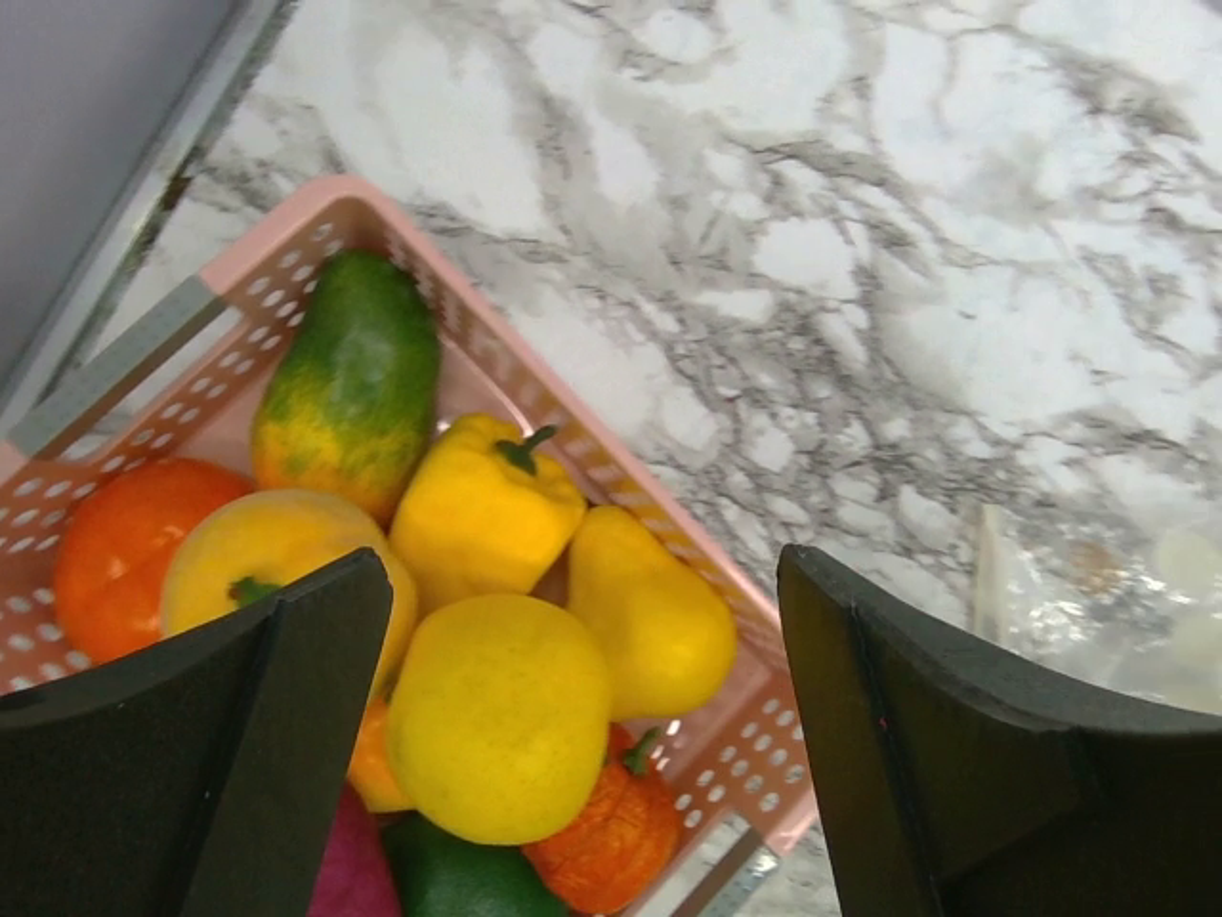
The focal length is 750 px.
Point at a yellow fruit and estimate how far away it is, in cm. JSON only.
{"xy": [503, 692], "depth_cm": 22.5}
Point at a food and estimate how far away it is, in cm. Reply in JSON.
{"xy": [340, 428], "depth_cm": 27.9}
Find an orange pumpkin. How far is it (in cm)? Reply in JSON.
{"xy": [604, 860], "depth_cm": 27.7}
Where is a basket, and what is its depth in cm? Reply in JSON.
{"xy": [749, 734], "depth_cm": 34.1}
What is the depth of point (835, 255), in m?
0.38
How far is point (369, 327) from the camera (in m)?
0.28
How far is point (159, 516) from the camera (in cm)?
27.7
